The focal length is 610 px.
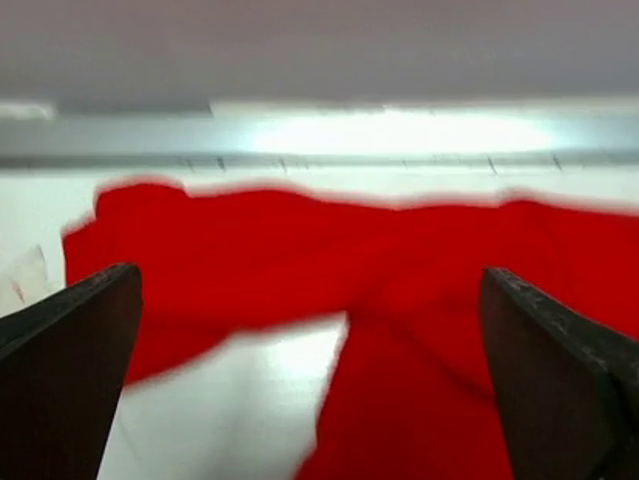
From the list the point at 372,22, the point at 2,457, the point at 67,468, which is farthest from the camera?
the point at 372,22

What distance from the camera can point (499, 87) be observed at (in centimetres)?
25.2

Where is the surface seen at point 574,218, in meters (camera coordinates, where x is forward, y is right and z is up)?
(0.238, 0.101, 0.009)

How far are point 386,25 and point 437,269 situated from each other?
0.095 meters

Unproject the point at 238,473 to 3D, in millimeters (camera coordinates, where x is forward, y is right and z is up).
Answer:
(226, -30, -85)

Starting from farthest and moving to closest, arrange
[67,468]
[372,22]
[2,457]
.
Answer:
[372,22], [67,468], [2,457]

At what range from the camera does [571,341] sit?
95 millimetres

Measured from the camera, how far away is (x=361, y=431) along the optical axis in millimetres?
223

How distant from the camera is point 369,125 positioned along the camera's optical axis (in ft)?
0.849

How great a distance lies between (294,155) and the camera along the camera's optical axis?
0.258 meters

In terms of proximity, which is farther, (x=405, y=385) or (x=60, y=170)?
(x=60, y=170)

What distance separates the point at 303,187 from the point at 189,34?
0.247 feet

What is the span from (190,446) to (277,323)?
0.055m

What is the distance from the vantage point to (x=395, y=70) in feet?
0.797

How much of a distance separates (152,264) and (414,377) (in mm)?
112

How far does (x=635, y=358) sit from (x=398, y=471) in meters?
0.147

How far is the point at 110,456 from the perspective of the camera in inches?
9.06

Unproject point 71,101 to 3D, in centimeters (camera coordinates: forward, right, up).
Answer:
(27.2, -11.2, 6.3)

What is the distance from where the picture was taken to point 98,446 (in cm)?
12.9

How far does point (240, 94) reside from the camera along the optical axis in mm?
263

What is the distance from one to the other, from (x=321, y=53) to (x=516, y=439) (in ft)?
0.542

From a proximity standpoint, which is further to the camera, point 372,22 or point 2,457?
point 372,22
